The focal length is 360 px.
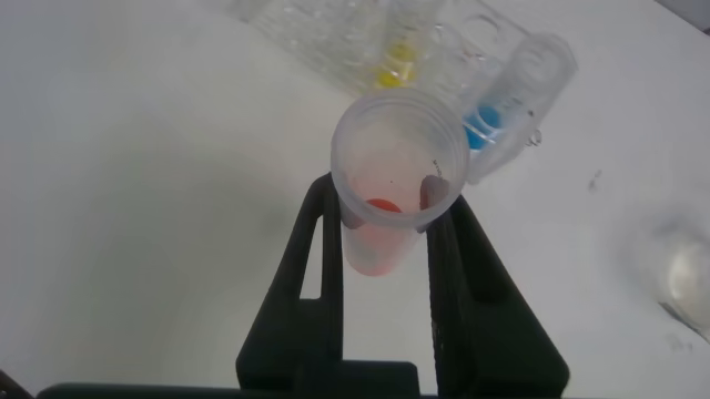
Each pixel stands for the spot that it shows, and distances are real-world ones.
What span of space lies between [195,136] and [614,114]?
355mm

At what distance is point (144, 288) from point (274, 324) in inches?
9.03

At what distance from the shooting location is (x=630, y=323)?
280 mm

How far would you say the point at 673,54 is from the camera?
0.33m

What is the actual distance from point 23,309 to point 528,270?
373 millimetres

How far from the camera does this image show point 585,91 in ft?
1.03

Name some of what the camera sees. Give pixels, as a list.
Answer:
- blue-liquid tube (505, 100)

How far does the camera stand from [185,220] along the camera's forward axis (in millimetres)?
272

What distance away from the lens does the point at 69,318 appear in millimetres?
254

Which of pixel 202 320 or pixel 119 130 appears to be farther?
pixel 119 130

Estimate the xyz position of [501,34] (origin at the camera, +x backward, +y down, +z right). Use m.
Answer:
(-0.320, -0.151, 0.134)

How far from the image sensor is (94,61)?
0.29 m

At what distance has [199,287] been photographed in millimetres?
263

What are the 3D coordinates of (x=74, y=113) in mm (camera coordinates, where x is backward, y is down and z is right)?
(-281, -71, -219)

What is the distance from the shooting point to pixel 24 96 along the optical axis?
0.924 feet

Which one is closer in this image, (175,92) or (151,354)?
(151,354)

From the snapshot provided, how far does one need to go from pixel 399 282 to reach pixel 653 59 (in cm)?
31.2

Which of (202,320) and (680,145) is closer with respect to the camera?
(202,320)
